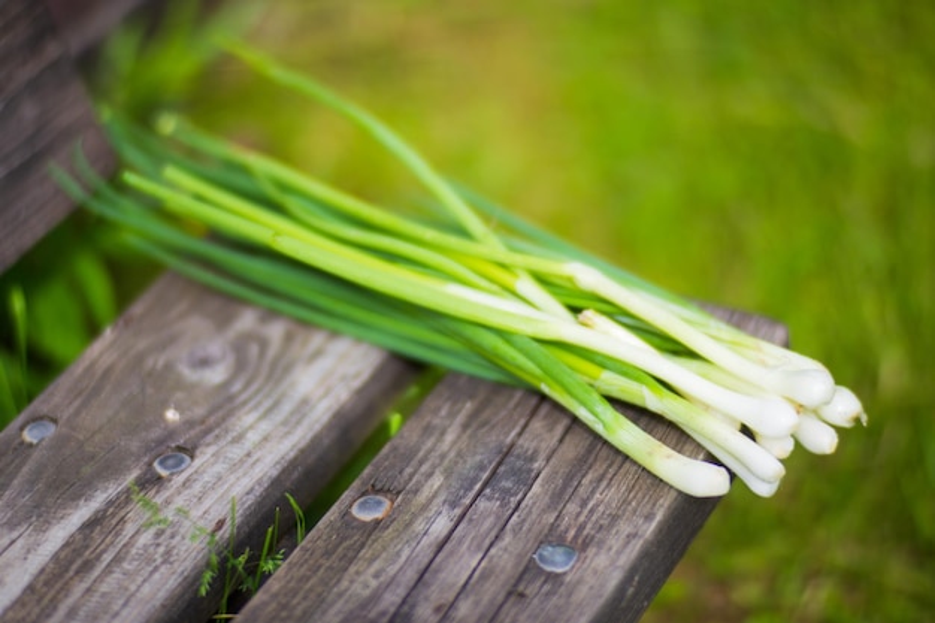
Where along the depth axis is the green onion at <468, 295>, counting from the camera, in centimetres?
That's 61.8cm.
